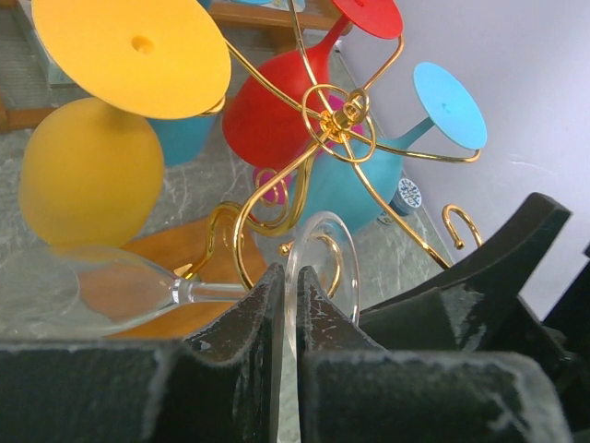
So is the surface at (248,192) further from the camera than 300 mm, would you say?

Yes

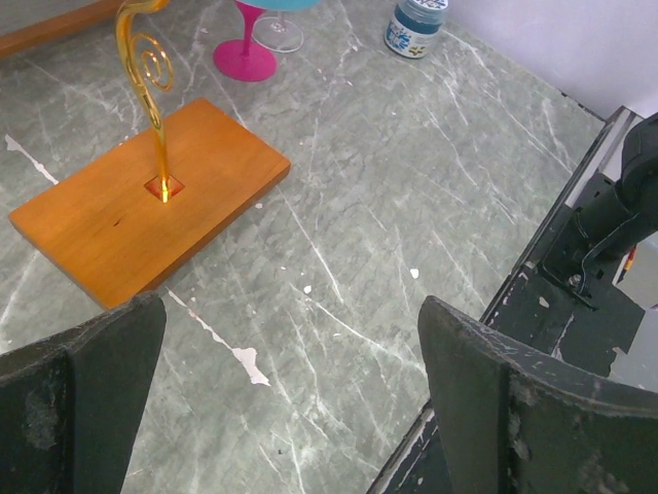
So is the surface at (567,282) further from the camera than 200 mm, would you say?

Yes

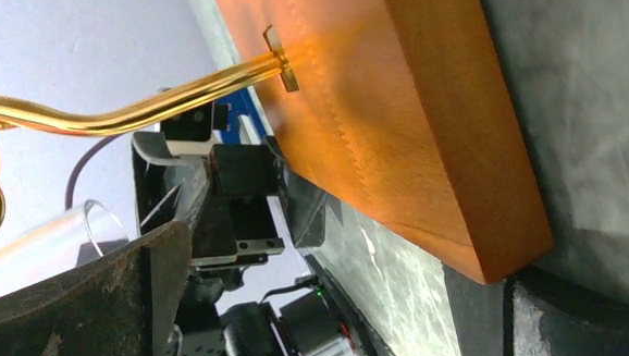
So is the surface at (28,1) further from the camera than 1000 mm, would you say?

No

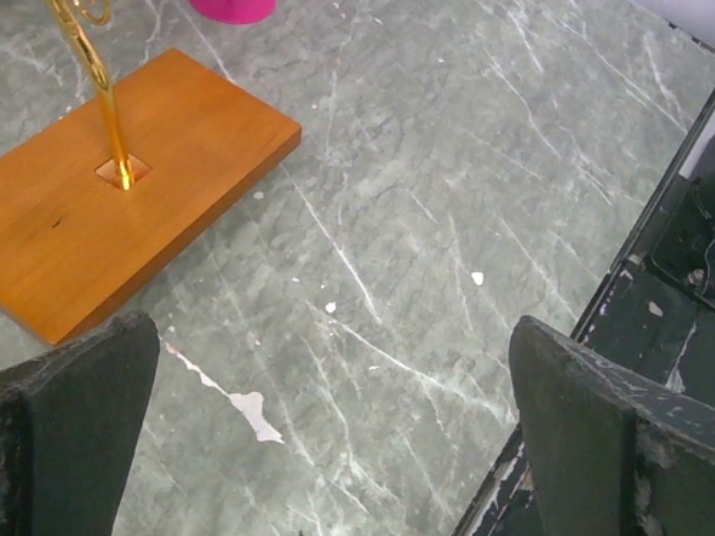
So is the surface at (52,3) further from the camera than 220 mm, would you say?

Yes

